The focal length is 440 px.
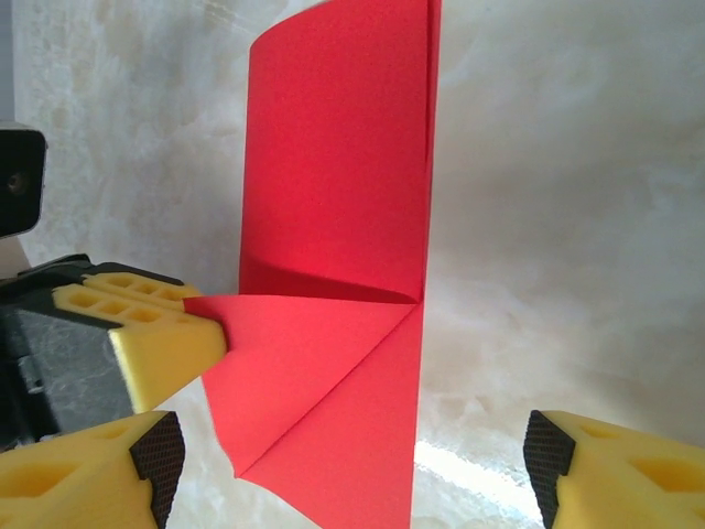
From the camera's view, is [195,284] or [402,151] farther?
[195,284]

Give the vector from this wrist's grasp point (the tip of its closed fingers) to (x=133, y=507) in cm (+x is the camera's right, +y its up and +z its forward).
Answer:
(-3.9, -0.7, -1.8)

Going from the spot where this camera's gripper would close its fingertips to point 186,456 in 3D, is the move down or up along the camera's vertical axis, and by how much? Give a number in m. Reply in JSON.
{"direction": "down", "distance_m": 0.075}

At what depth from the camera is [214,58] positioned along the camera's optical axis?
0.718 feet

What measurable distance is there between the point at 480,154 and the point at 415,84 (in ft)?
0.111

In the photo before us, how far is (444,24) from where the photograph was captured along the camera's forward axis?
0.129 m

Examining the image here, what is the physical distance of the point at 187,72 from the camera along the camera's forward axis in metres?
0.238

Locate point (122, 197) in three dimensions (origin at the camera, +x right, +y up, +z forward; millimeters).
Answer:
(-165, 51, 310)

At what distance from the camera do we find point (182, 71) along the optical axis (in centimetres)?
24.3

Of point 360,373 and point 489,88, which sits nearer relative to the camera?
point 489,88

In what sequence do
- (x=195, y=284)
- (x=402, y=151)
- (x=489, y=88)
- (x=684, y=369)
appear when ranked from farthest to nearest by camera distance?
1. (x=195, y=284)
2. (x=402, y=151)
3. (x=489, y=88)
4. (x=684, y=369)

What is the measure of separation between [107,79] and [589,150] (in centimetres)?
34.9

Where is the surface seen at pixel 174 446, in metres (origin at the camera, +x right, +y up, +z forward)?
(-0.038, -0.038, 0.092)

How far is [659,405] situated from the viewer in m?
0.095

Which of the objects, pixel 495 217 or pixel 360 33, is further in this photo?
pixel 360 33

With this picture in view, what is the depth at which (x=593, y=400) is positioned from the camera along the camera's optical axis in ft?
0.343

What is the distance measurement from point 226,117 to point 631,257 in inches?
7.28

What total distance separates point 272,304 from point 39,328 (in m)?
0.079

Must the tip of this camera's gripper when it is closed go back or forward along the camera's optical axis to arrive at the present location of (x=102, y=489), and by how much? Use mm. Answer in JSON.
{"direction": "back", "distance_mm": 26}

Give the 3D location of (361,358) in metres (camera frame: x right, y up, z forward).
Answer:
(0.003, -0.032, 0.154)

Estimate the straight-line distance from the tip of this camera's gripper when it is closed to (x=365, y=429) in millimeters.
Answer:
66

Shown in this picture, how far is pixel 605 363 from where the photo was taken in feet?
0.336

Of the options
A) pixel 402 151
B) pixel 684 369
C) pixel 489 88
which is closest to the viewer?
pixel 684 369

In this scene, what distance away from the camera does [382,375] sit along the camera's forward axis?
0.149 m

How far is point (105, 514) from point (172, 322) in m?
0.100

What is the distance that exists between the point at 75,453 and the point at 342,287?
0.331 feet

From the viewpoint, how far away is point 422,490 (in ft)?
0.458
